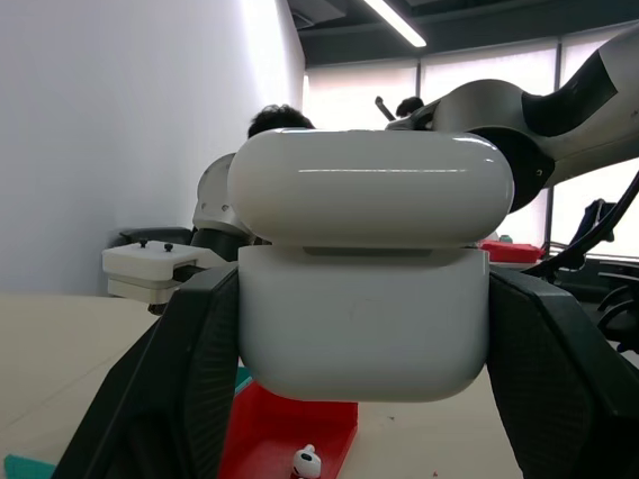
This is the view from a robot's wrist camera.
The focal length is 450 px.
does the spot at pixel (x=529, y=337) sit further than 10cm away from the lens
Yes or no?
no
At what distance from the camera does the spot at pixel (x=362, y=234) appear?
3.2in
